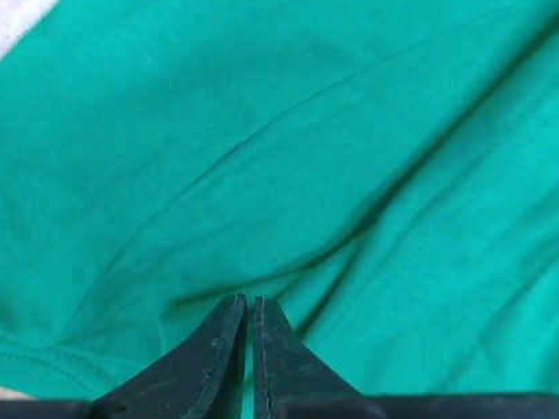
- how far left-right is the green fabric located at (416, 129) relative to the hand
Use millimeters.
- 48 millimeters right.
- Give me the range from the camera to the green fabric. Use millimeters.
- Roughly 152 millimeters.
